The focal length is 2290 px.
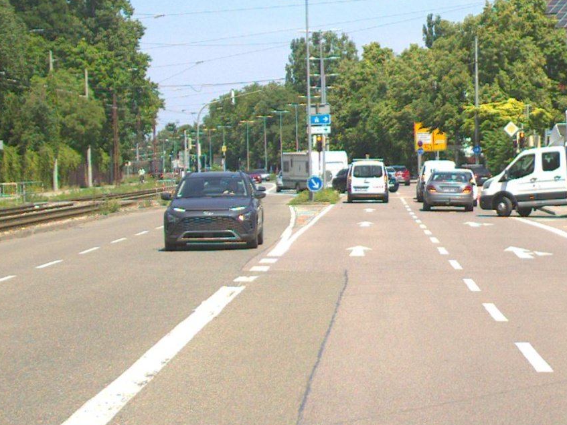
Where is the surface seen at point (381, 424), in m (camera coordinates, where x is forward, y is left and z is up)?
(13.24, -0.57, -1.22)

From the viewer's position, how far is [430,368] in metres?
17.1

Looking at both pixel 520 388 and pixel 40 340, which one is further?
pixel 40 340

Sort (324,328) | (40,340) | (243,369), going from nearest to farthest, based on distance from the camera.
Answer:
(243,369) < (40,340) < (324,328)

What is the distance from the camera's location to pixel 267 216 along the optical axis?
143ft

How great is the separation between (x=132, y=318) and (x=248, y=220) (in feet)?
66.6

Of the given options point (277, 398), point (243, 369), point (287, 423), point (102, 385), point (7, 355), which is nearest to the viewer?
point (287, 423)

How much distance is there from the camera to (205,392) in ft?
50.4

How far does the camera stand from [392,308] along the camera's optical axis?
24813mm

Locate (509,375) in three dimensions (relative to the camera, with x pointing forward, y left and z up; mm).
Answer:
(16533, -1633, -1168)

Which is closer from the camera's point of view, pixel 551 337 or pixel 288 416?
pixel 288 416

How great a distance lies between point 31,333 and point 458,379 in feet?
19.8

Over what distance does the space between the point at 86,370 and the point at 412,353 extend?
9.19 feet

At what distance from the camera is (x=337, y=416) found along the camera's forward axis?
45.3 feet

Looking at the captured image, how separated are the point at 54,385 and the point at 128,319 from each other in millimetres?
7056

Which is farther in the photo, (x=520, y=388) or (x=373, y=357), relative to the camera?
(x=373, y=357)

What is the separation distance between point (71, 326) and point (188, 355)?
12.8 feet

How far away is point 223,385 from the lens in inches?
624

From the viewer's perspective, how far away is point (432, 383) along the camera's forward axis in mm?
15937

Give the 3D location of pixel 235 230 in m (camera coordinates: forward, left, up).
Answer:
(43.32, 0.91, -0.34)

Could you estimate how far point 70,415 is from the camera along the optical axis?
14.0 meters

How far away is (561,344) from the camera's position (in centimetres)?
1966

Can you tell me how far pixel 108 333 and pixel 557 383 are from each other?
6.23 m
